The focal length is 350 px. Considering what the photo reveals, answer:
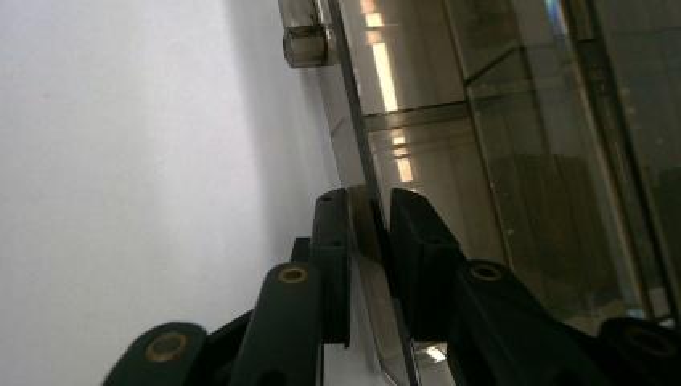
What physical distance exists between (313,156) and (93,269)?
2.84 inches

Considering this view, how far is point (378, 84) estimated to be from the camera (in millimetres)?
115

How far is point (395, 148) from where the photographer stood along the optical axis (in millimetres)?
106

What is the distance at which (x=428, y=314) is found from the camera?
0.230 ft

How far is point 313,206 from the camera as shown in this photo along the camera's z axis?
0.114 meters

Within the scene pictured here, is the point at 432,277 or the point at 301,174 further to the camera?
the point at 301,174

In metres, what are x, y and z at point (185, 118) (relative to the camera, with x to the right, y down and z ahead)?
(-0.048, -0.023, 0.108)

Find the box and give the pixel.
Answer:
(497,121)

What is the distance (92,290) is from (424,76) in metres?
0.121

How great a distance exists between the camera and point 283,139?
114 mm

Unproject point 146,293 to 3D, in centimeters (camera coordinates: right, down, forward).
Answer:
(-5.6, 2.9, 10.1)

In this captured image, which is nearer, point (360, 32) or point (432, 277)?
point (432, 277)

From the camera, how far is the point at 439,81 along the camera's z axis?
0.116m

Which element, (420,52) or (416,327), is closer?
(416,327)

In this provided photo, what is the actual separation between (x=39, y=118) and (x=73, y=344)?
2.55 inches

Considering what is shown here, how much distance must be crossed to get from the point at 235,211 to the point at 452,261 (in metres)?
0.068

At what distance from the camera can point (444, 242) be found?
6.8 centimetres

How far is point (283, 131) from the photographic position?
0.373ft
